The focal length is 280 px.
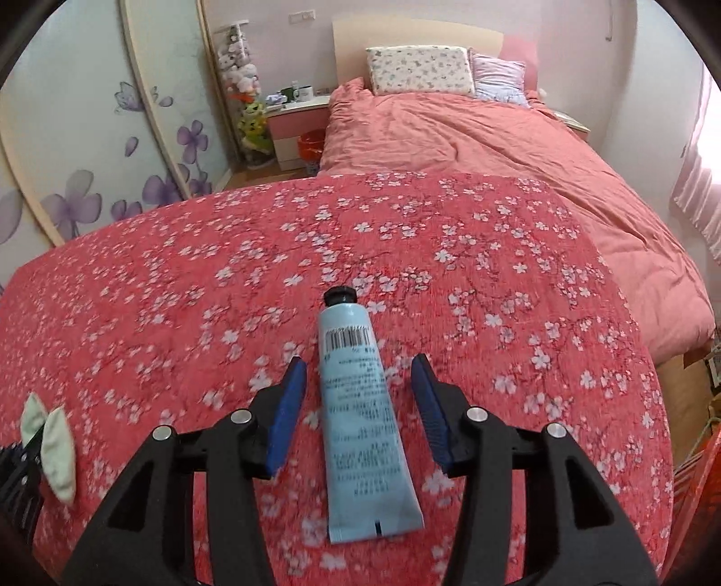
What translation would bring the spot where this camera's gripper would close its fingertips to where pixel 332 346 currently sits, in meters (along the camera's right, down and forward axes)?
(-0.013, -0.015, -0.014)

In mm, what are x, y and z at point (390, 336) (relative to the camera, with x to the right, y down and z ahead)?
(15, 21, 138)

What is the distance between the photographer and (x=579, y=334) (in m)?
0.127

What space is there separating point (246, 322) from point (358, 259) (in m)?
0.077

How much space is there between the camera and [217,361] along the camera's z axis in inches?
5.27

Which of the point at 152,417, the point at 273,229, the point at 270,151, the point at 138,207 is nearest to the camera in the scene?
the point at 152,417

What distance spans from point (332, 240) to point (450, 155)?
2.549 ft

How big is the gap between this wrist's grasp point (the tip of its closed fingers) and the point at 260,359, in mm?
52

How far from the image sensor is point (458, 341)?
0.437ft

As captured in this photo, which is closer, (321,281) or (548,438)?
(548,438)

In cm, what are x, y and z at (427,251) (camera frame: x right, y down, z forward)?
(4.3, -2.7, 17.3)

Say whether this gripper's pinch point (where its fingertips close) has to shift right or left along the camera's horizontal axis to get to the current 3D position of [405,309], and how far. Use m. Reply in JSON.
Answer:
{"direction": "right", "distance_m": 0.023}

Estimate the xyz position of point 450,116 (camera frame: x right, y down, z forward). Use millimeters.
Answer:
(417, -816, 1045)

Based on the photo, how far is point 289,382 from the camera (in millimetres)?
98

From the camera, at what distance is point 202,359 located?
0.442ft

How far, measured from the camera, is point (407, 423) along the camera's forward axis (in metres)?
0.111

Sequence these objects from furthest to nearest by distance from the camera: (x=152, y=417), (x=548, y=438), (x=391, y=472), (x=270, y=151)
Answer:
(x=270, y=151), (x=152, y=417), (x=391, y=472), (x=548, y=438)

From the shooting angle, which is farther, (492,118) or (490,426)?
(492,118)

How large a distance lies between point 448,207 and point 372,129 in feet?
3.045

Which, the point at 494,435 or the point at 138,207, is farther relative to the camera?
the point at 138,207

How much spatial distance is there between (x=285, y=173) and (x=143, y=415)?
6.013 feet

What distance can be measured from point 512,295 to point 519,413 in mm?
70

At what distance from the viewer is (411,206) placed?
7.99 inches

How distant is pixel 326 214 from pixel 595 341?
20.6cm

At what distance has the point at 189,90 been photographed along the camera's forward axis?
3.563 feet

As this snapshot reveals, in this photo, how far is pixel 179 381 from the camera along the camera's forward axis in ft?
0.416

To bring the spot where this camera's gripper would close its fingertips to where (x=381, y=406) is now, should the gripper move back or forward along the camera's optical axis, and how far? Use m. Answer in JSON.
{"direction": "back", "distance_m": 0.028}
